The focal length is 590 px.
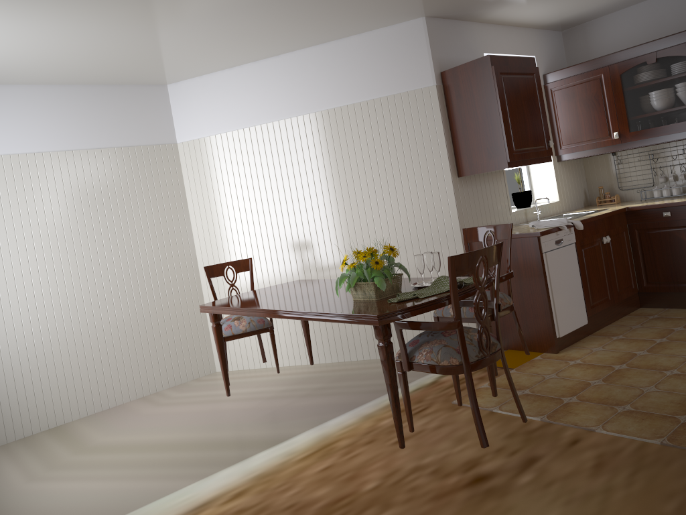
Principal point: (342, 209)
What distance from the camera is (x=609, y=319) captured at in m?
4.38

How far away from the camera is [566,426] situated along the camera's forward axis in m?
2.79

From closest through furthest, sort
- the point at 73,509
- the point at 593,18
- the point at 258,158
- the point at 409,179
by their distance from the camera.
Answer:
1. the point at 73,509
2. the point at 409,179
3. the point at 258,158
4. the point at 593,18

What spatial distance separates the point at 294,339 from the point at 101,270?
5.17ft

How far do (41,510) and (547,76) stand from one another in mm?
4754

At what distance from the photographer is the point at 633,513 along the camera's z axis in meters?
2.02

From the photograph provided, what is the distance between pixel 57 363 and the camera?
4.24 metres

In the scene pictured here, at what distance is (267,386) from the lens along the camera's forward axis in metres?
4.30

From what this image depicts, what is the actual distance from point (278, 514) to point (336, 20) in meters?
3.01

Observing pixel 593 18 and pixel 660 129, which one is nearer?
pixel 660 129

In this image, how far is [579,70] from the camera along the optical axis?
4939 mm

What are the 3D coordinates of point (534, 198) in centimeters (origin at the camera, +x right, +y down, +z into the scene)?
(172, -10, 534)

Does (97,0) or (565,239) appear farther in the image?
(565,239)

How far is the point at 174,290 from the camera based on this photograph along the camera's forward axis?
483 cm

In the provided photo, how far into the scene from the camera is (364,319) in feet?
7.69

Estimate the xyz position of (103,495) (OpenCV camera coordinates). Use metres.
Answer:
(-1.17, 1.40, 2.90)

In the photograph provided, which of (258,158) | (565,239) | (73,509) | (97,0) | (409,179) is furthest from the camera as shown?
(258,158)

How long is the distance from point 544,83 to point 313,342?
2985 millimetres

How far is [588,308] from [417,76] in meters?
2.05

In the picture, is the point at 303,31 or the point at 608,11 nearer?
the point at 303,31

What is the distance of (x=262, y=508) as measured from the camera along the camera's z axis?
2497mm

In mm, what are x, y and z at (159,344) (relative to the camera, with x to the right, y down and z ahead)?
(-1463, 1067, 4711)

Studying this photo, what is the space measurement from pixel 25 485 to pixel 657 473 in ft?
10.2
